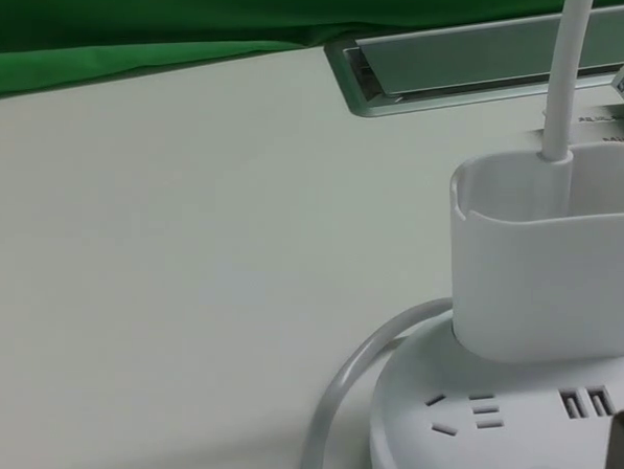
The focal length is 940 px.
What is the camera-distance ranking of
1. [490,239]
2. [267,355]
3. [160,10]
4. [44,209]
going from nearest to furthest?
[490,239]
[267,355]
[44,209]
[160,10]

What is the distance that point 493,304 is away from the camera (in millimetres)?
306

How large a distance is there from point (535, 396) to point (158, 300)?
7.18 inches

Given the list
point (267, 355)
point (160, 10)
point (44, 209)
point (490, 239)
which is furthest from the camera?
point (160, 10)

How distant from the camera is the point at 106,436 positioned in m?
0.350

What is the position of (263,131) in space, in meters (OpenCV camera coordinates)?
(-0.028, -0.060, 0.548)

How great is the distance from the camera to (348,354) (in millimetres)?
375

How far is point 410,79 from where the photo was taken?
58.2 centimetres

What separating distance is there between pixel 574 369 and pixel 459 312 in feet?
0.138

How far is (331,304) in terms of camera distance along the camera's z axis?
0.404 meters

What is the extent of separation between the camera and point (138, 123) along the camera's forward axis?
0.574 metres

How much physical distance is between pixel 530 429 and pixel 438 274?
13.1 cm

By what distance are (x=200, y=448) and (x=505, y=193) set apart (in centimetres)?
14.1

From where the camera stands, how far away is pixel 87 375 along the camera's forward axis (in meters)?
0.381

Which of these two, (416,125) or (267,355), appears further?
(416,125)

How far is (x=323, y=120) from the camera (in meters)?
0.554

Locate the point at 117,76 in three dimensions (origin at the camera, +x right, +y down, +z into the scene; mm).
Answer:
(-130, -105, 637)

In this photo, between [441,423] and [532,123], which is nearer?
[441,423]

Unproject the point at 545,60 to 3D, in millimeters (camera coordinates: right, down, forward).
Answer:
(146, -109, 588)

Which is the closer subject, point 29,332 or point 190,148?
point 29,332

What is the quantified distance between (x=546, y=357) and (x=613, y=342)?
0.074 ft

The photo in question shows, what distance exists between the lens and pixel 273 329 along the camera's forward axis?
1.293 feet

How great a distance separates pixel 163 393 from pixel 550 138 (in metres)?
0.174
